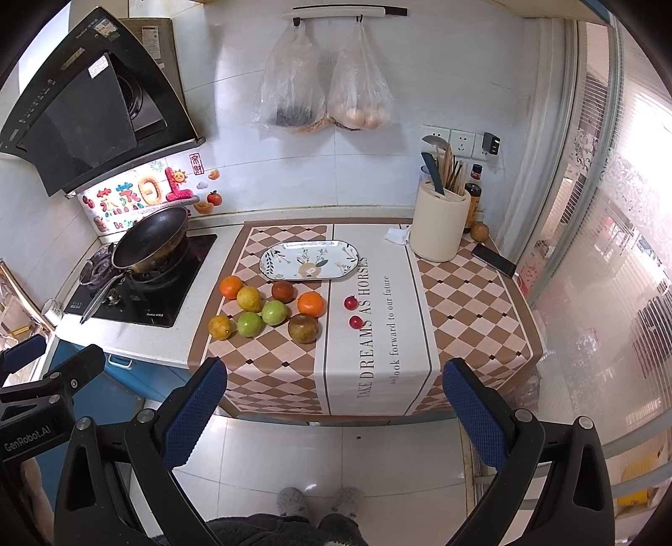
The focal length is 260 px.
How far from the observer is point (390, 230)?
0.82 m

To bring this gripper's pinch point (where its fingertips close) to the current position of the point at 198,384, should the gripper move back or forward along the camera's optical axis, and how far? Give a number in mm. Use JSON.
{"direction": "back", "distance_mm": 45}

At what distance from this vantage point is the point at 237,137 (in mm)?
676

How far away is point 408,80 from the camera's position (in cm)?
53.4

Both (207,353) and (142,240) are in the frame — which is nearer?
(207,353)

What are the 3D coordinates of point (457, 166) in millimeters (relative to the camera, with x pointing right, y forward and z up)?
(321, 570, 309)

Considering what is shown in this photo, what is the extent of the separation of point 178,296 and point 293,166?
0.54 m

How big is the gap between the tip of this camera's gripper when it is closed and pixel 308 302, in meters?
0.47

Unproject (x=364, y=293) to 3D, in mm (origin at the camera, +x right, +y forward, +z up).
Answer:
(78, 659, -22)

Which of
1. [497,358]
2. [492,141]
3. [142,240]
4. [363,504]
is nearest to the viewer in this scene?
[497,358]

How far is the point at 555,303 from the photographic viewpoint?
60.7cm

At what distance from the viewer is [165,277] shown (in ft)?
2.27

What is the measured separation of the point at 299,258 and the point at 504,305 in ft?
1.99

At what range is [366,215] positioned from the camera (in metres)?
0.89

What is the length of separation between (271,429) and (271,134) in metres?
1.26

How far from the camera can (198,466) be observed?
0.95 meters

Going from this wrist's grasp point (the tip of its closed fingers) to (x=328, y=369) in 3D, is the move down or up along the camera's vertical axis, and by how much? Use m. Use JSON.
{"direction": "down", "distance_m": 0.140}

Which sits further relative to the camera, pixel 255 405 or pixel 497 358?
pixel 255 405

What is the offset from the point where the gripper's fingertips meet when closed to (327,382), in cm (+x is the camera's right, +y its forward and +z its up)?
(-1.5, 40.7, -17.5)

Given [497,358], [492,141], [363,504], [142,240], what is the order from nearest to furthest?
1. [497,358]
2. [492,141]
3. [142,240]
4. [363,504]

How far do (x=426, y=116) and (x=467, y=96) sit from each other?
15.8 centimetres

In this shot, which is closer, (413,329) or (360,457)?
(413,329)

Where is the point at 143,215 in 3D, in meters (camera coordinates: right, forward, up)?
(-0.822, 0.868, 0.302)

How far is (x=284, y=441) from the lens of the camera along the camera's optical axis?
107.7 cm

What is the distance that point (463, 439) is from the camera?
101.1cm

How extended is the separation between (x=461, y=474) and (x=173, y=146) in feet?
5.72

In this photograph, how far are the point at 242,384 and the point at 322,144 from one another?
0.71m
